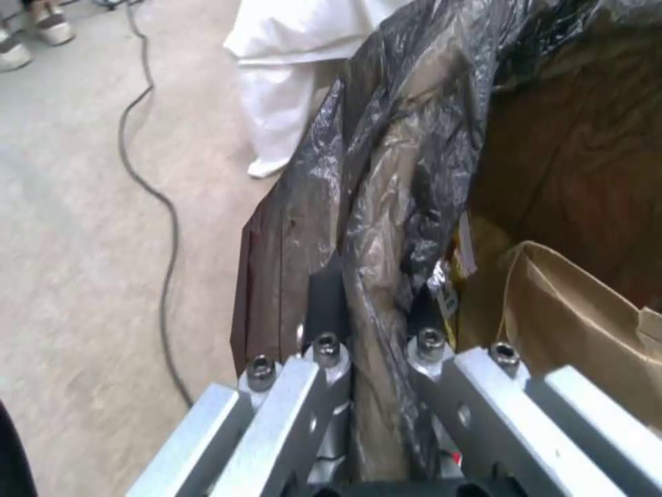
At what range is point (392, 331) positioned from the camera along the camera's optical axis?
0.10 metres

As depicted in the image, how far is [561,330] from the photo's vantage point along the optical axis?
152 mm

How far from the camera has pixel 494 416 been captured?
7.3 cm

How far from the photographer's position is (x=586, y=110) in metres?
0.17

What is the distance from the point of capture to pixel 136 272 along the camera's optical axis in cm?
65.8

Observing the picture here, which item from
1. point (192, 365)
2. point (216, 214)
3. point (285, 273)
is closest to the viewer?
point (285, 273)

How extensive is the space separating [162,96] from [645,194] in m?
1.11

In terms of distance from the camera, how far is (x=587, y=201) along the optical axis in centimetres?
19.7

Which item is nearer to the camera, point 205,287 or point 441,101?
point 441,101

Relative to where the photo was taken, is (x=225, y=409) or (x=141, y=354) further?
(x=141, y=354)

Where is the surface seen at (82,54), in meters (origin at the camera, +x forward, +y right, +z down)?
(1.178, -0.876, -0.523)

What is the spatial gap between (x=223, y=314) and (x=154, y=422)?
161 mm

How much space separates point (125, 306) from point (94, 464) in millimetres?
211

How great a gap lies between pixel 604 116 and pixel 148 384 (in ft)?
2.00

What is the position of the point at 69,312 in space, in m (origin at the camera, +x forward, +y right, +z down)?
(0.619, -0.484, 0.086)

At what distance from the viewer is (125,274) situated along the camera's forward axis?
2.159ft

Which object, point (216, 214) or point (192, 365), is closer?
point (192, 365)

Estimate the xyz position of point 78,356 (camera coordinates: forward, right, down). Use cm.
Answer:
(57.0, -43.1, 13.6)

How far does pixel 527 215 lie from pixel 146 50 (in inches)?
52.62

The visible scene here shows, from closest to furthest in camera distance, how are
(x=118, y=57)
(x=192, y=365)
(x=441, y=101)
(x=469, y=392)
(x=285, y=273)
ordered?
(x=469, y=392), (x=441, y=101), (x=285, y=273), (x=192, y=365), (x=118, y=57)

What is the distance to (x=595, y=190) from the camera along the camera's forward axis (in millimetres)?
192

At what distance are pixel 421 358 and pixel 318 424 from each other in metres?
0.03

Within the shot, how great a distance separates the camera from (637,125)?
0.548ft
